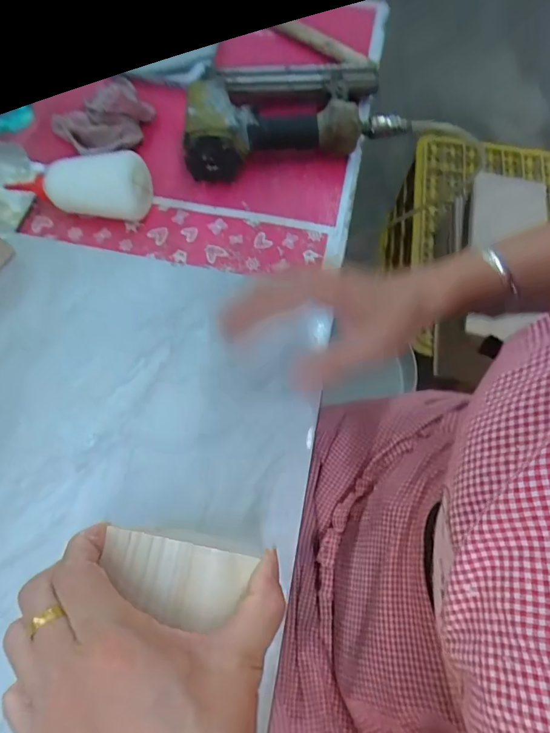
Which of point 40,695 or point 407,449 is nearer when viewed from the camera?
point 40,695

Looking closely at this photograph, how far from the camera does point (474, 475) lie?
215 millimetres

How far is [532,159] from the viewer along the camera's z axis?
1.064m

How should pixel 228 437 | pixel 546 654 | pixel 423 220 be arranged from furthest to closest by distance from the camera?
pixel 423 220, pixel 228 437, pixel 546 654

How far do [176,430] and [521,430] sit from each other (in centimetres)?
27.2

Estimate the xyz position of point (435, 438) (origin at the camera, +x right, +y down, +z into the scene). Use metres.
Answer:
(0.150, 0.068, 0.403)

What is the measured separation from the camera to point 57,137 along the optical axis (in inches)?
20.55

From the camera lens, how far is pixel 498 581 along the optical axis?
18.4cm

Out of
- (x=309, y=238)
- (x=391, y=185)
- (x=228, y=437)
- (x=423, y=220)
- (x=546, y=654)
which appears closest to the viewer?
(x=546, y=654)

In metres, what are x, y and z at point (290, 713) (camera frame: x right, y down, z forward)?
(0.014, 0.306, 0.380)

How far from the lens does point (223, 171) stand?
1.540ft

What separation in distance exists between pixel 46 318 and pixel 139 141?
0.819ft

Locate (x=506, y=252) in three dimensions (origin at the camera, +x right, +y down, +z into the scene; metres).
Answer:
(0.171, -0.084, 0.317)

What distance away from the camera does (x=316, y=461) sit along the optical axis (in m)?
0.449

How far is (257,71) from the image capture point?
508 millimetres

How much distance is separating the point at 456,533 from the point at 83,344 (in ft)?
1.119

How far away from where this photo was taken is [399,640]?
33.2 cm

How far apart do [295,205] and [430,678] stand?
0.480m

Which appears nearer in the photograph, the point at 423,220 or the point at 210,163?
the point at 210,163

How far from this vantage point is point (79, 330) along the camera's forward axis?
407 mm

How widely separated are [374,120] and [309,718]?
60.3 cm

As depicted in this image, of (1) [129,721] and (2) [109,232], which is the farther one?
(2) [109,232]

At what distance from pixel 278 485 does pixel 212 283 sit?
7.89 inches
